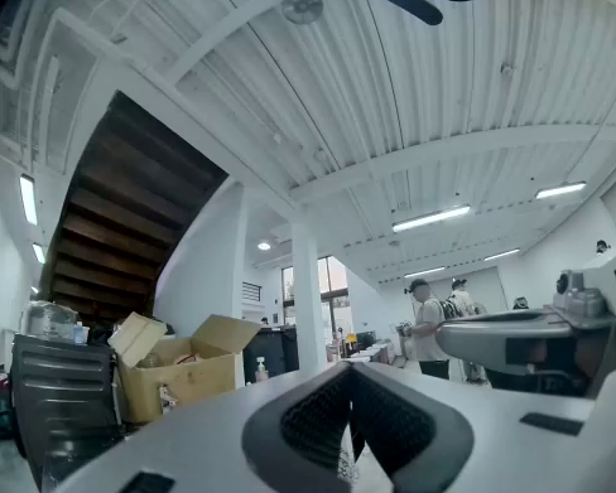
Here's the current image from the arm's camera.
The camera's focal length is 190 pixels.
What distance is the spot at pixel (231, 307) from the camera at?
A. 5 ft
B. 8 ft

A.

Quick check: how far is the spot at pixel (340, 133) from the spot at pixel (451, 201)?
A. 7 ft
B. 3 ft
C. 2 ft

A.

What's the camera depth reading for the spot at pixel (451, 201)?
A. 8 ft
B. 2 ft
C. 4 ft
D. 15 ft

A.

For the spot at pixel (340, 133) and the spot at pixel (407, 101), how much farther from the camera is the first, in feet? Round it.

1 ft

